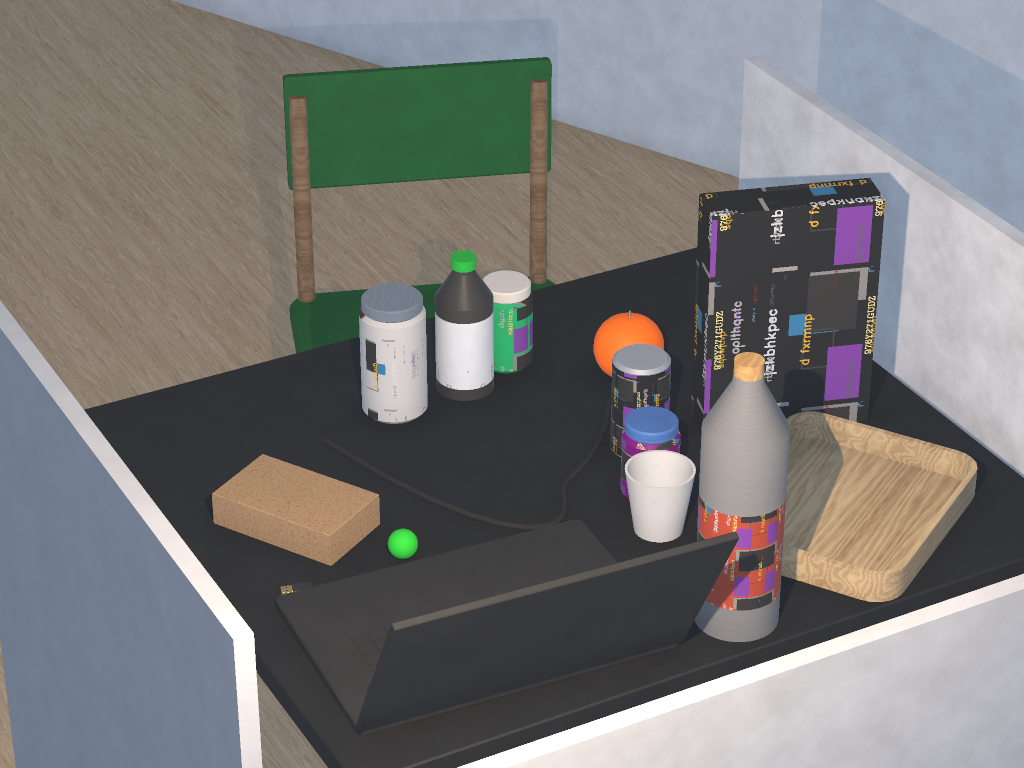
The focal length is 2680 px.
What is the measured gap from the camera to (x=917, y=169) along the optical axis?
3.12 m

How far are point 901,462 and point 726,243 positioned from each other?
328 millimetres

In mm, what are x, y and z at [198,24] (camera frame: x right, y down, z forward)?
(-751, -861, 6417)

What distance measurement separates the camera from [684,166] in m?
5.77

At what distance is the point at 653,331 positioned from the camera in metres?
3.16

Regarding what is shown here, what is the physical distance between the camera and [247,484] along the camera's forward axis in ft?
9.61

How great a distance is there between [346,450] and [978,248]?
0.75 meters

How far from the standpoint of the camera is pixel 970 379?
10.216 feet

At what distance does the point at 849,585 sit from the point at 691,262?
0.74m

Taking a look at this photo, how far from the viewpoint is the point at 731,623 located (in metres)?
2.74

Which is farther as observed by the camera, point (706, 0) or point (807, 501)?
point (706, 0)

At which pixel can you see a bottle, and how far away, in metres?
(464, 332), 3.105 metres

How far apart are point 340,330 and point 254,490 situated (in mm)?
1346

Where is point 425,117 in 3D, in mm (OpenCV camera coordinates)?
(-136, -418, 4204)

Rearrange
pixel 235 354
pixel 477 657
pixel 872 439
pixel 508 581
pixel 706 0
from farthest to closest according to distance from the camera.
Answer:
pixel 706 0 > pixel 235 354 > pixel 872 439 > pixel 508 581 > pixel 477 657

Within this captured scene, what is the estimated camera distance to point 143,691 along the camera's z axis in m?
2.71

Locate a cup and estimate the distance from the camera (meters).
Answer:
(659, 493), 2.857 meters

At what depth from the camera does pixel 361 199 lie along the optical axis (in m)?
5.64

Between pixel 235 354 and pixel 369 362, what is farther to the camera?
pixel 235 354
